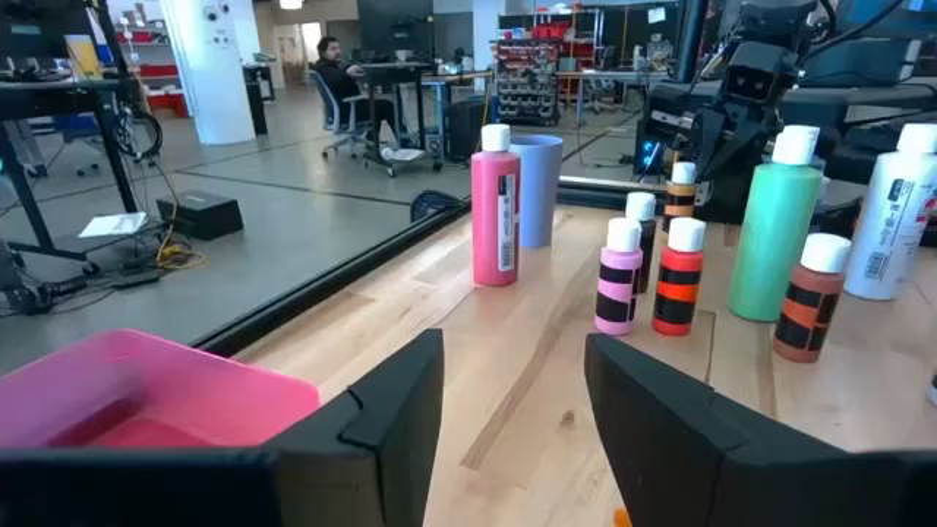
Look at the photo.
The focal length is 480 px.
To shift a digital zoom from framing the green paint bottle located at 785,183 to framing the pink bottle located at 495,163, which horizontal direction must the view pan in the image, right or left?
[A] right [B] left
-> [B] left
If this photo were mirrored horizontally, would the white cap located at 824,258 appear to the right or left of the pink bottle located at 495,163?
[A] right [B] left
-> [B] left
